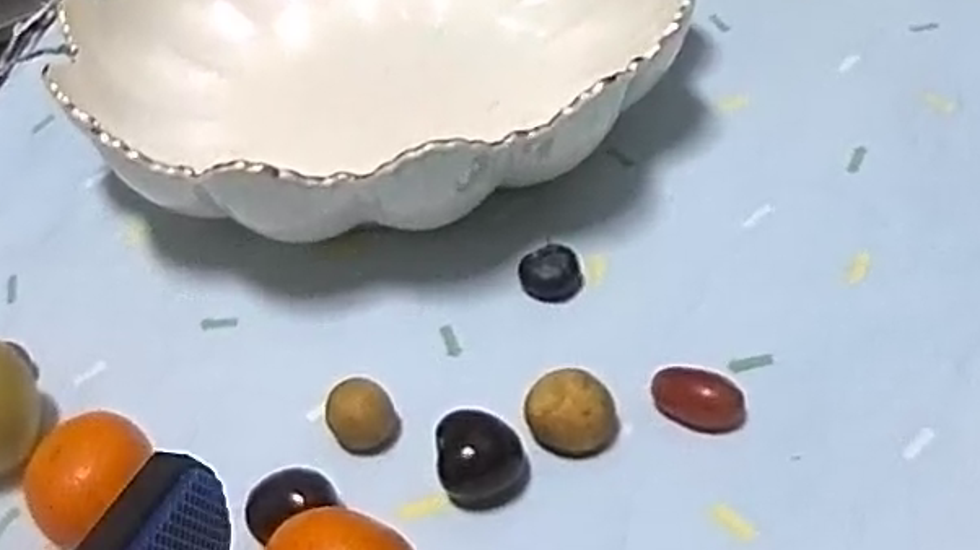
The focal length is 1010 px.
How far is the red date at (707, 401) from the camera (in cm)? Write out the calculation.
Real span: about 3.2 cm
Edge pixels: (649, 390), (746, 409)
Span in the image = sqrt((746 - 649)^2 + (409 - 390)^2) = 99 px
Depth = focal length * real span / span in the image = 1010 * 3.2 / 99 = 32.6 cm
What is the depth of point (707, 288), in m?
0.36
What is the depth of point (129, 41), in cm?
42.8
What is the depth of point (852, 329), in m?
0.34
